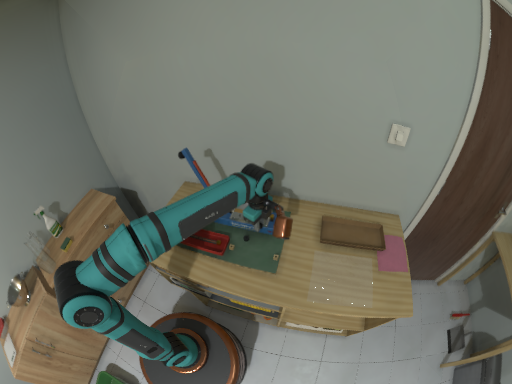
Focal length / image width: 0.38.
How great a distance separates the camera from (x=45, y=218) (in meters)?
0.735

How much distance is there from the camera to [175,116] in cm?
83.8

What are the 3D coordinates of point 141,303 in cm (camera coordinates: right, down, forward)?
(-100.0, 97.4, 127.8)

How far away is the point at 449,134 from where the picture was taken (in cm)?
47.8

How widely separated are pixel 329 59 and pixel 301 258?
745 mm

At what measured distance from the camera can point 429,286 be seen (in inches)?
44.48

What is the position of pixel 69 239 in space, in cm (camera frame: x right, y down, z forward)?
(-119.3, 30.4, 79.2)

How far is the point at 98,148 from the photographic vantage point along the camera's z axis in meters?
1.228

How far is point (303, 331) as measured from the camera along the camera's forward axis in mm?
1115

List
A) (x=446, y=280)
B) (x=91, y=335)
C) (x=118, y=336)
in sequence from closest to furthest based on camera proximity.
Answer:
(x=118, y=336)
(x=91, y=335)
(x=446, y=280)

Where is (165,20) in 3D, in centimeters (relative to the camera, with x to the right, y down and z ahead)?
(-37.2, -70.6, 50.5)

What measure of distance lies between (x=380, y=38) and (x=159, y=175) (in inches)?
54.57

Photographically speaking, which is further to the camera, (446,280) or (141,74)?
(446,280)

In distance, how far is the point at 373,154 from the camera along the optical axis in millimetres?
684

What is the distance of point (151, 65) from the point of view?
666 millimetres

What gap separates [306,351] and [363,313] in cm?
83.3

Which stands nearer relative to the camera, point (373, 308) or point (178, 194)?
point (373, 308)

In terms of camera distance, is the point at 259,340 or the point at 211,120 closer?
the point at 211,120

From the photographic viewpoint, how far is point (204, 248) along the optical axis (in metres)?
0.744

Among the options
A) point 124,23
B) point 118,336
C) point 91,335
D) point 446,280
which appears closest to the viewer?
point 118,336

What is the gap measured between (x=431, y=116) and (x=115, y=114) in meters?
1.638

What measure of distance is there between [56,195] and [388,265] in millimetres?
2090

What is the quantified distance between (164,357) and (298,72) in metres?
1.165
